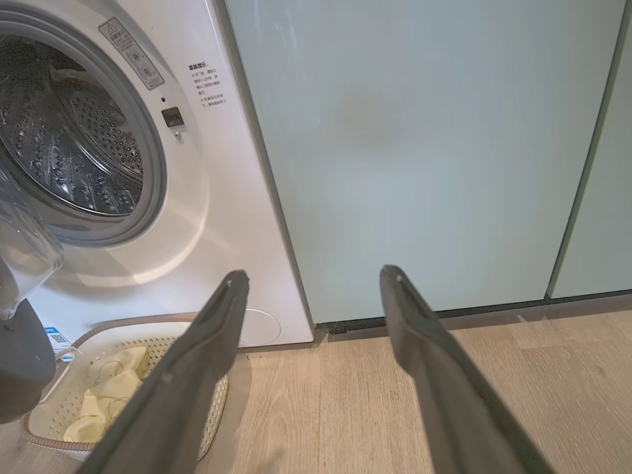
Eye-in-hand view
Of pixel column 368, row 62 and pixel column 548, row 178, which is a longer way from the camera? Reply in plain English.

As for pixel column 368, row 62 and pixel column 548, row 178, the farther away is pixel column 548, row 178.

Does pixel column 605, row 302 appear deeper in the image than pixel column 395, row 201? Write 1 for yes and 0 for no.

1

Report the point-to-point distance between pixel column 395, row 201 and pixel column 548, row 178. Reply in plain English.

Straight-line distance, pixel column 395, row 201 to pixel column 548, row 178: 20.7 centimetres.

